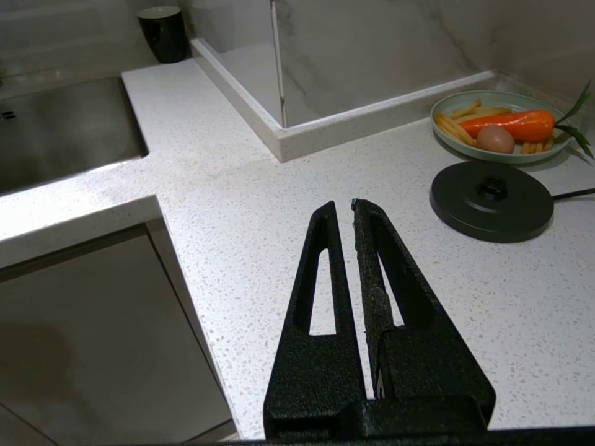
Between the surface at 577,394 and the surface at 188,112, the more distant from the lens is the surface at 188,112.
The surface at 320,112 is at a depth of 56.2 centimetres.
Of the surface at 366,26 and the surface at 205,96, the camera is closer to the surface at 366,26.
Relative to the camera, the surface at 553,48 sits at a depth of 55.7 centimetres.
The surface at 1,368 is at a depth of 61.1 centimetres.
The surface at 188,112 and the surface at 577,394 are 65.1 centimetres apart.
